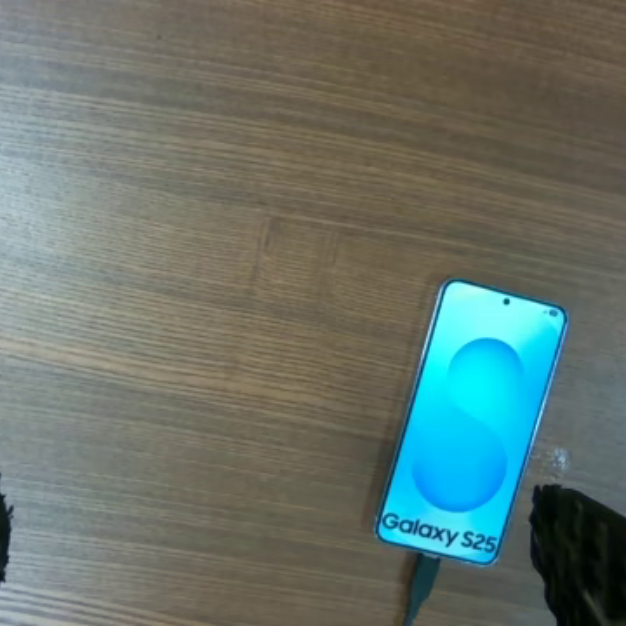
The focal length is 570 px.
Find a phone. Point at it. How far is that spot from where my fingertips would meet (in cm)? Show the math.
Where the fingertips would meet: pixel (275, 514), depth ≈ 9.5 cm
Phone: pixel (498, 331), depth ≈ 29.7 cm
Forward = object depth − fingertip depth = 29.7 − 9.5 = 20.2 cm
Right of the fingertips ≈ 11.6 cm
Down from the fingertips ≈ -2.5 cm
Total distance = √(forward² + right² + down²) = √(20.2² + 11.6² + (-2.5)²) = 23.4 cm
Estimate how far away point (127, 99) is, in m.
0.288
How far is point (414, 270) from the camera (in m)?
0.301
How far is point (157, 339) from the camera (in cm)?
29.7
